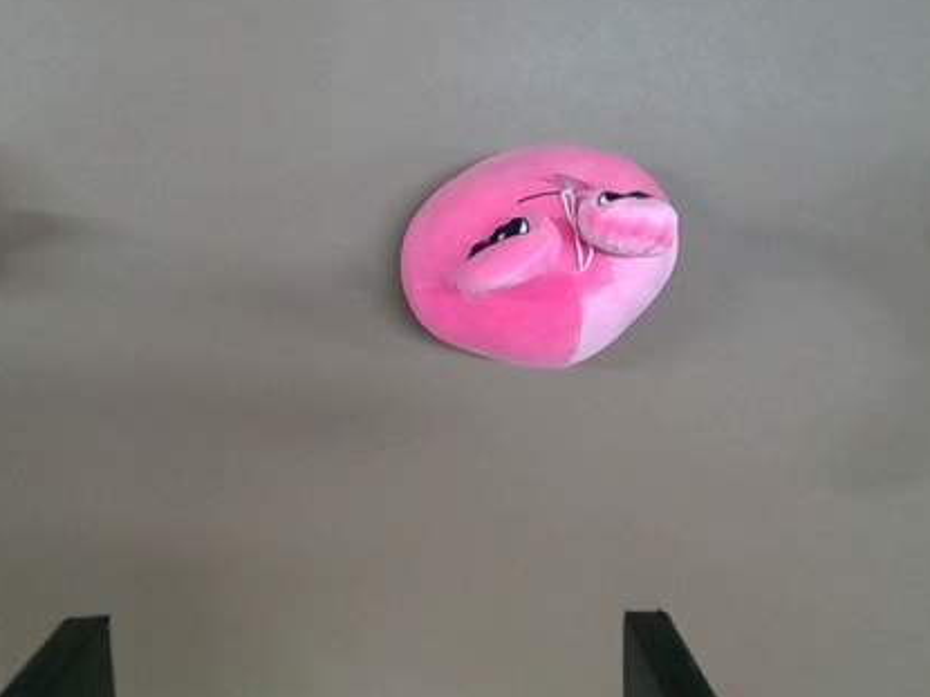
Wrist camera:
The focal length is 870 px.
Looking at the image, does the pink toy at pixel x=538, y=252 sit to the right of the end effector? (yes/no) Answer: yes
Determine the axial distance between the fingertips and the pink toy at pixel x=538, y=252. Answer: Something like 0.342 meters.
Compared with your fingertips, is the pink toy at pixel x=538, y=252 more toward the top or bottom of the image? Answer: The pink toy at pixel x=538, y=252 is closer to the top edge than the fingertips.
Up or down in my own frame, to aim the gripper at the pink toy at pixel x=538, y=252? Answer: You'd move up.
